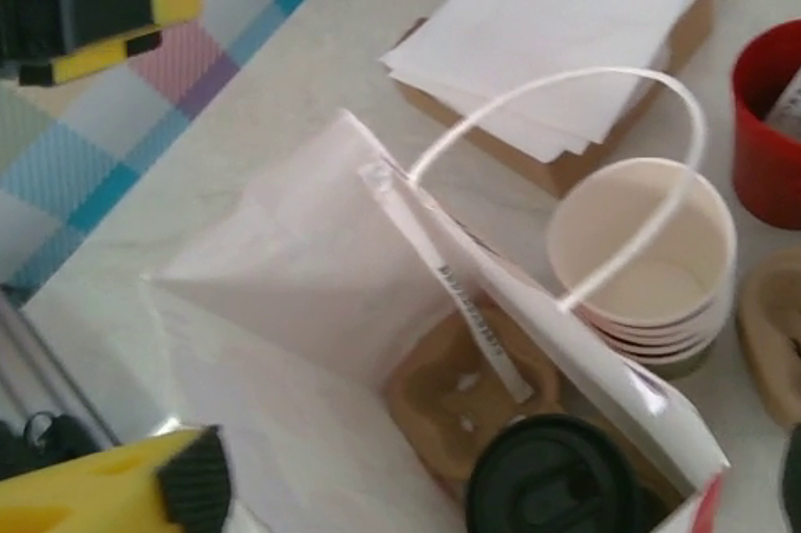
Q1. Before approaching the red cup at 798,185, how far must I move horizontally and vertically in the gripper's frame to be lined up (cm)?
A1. 18.8 centimeters to the right, then 9.4 centimeters down

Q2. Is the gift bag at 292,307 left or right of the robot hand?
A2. left

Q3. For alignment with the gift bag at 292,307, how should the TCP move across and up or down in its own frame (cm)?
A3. 11.0 centimeters to the left, then 12.6 centimeters down

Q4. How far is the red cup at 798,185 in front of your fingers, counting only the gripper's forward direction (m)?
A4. 0.312 meters

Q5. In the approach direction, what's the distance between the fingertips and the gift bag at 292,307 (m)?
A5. 0.222 meters

